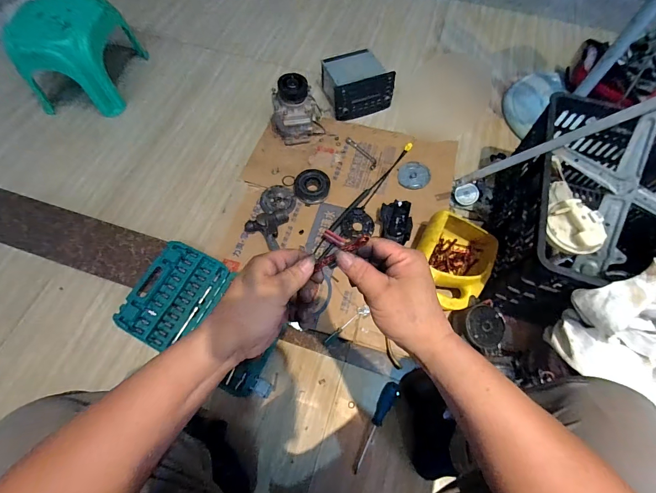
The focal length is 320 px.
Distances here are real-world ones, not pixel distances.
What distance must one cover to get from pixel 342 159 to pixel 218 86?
636 millimetres

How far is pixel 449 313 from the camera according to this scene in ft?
2.711

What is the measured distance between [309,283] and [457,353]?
0.485 ft

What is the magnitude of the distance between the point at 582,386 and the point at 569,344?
346 mm

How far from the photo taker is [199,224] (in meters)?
0.950

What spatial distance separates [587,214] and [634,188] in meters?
0.099

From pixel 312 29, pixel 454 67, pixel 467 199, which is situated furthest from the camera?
pixel 312 29

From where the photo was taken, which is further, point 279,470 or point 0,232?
point 0,232

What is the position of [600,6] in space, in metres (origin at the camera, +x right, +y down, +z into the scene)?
(1.244, -1.093, 1.477)

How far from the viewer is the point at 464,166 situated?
1.052 meters

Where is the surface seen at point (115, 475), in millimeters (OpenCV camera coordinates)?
(-166, 178, 252)

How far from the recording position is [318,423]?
0.714 meters

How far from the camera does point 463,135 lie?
43.67 inches

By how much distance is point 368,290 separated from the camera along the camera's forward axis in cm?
29.4

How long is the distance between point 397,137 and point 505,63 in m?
0.633

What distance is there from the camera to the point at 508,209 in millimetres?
843

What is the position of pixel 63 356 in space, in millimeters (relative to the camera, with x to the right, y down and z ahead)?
(-613, 255, 750)

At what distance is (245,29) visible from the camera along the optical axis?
1395 mm

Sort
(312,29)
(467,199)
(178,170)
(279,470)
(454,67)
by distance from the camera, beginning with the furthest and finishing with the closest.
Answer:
(312,29)
(454,67)
(178,170)
(467,199)
(279,470)

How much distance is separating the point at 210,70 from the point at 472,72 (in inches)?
40.88

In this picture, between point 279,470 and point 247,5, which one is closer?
point 279,470

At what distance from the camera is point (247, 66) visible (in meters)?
1.323

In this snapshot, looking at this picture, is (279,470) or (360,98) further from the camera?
(360,98)
